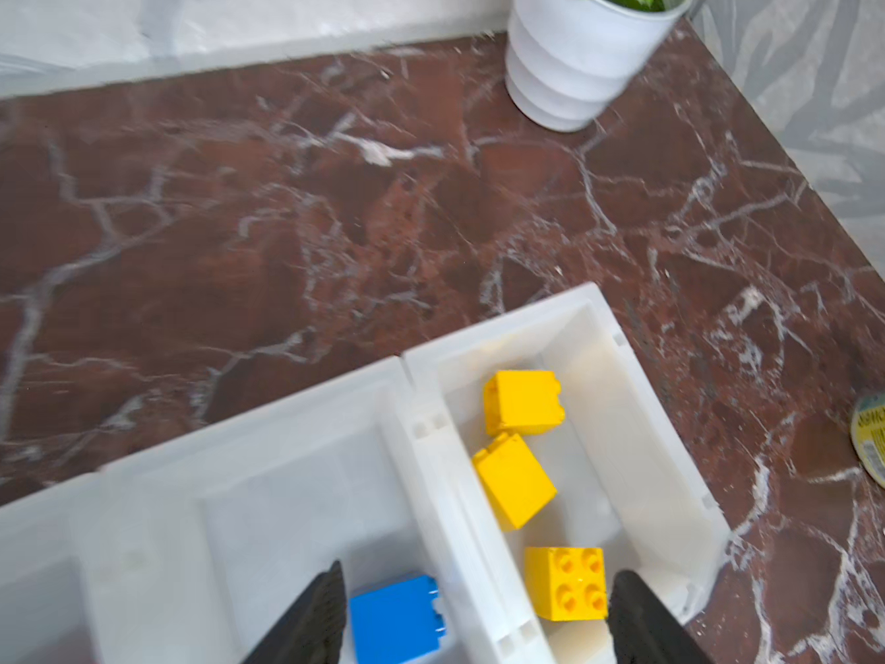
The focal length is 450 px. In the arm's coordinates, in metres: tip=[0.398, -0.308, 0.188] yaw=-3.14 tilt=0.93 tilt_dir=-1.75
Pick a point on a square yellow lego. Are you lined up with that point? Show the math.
Square yellow lego: at (517, 483)
Going straight down, the gripper lands at: (404, 581)
Error right in the picture ≈ 0.059 m
Error up in the picture ≈ 0.045 m
Picture right, in the arm's axes = (cos(yaw), sin(yaw)) = (cos(-3.14), sin(-3.14)) = (-1.000, -0.002)
Picture up, in the arm's axes = (-sin(yaw), cos(yaw)) = (0.002, -1.000)
Move = error right × picture right + error up × picture up = 0.059 × (-1.000, -0.002) + 0.045 × (0.002, -1.000) = (-0.059, -0.045) m
Goal = tip + move = (0.398, -0.308) + (-0.059, -0.045) = (0.339, -0.353) m
Distance to move = √((-0.059)² + (-0.045)²) = 0.074 m
Lined up (within 0.02 m)? 0.074 ≥ 0.02, so no
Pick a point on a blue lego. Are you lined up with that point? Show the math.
Blue lego: at (398, 626)
Going straight down, the gripper lands at: (404, 581)
Error right in the picture ≈ -0.002 m
Error up in the picture ≈ -0.018 m
Picture right, in the arm's axes = (cos(yaw), sin(yaw)) = (cos(-3.14), sin(-3.14)) = (-1.000, -0.002)
Picture up, in the arm's axes = (-sin(yaw), cos(yaw)) = (0.002, -1.000)
Move = error right × picture right + error up × picture up = -0.002 × (-1.000, -0.002) + (-0.018) × (0.002, -1.000) = (0.002, 0.018) m
Goal = tip + move = (0.398, -0.308) + (0.002, 0.018) = (0.400, -0.290) m
Distance to move = √(0.002² + 0.018²) = 0.018 m
Lined up (within 0.02 m)? 0.018 < 0.02, so yes
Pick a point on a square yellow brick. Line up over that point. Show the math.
Square yellow brick: at (521, 392)
Going straight down, the gripper lands at: (404, 581)
Error right in the picture ≈ 0.064 m
Error up in the picture ≈ 0.095 m
Picture right, in the arm's axes = (cos(yaw), sin(yaw)) = (cos(-3.14), sin(-3.14)) = (-1.000, -0.002)
Picture up, in the arm's axes = (-sin(yaw), cos(yaw)) = (0.002, -1.000)
Move = error right × picture right + error up × picture up = 0.064 × (-1.000, -0.002) + 0.095 × (0.002, -1.000) = (-0.064, -0.095) m
Goal = tip + move = (0.398, -0.308) + (-0.064, -0.095) = (0.334, -0.403) m
Distance to move = √((-0.064)² + (-0.095)²) = 0.115 m
Lined up before the move (within 0.02 m)? 0.115 ≥ 0.02, so no
